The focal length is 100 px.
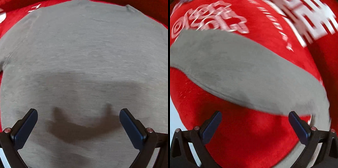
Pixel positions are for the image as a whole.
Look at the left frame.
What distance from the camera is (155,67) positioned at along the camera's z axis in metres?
0.15

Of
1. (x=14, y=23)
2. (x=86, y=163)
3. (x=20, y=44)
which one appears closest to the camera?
(x=86, y=163)

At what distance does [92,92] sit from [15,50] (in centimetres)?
17.8

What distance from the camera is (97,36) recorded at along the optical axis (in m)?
0.16

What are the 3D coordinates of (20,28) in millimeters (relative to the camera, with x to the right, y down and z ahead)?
(-156, -137, 172)

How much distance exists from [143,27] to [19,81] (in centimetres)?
28.8

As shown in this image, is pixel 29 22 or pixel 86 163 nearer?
pixel 86 163

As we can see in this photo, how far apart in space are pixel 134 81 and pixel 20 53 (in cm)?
22.1

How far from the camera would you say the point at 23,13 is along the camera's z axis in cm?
20.7

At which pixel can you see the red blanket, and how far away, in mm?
(6, 21), 219 mm

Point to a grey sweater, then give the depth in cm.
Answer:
[88,62], 15.6 cm

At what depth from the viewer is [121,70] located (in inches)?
5.91

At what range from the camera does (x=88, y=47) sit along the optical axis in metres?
0.16

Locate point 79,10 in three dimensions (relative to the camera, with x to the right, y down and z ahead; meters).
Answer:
(-0.009, -0.172, 0.179)

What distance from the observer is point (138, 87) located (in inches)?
5.64

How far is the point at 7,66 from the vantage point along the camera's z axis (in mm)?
157

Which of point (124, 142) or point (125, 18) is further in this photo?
point (125, 18)

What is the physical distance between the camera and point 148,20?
164 mm

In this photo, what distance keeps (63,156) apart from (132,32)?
270mm
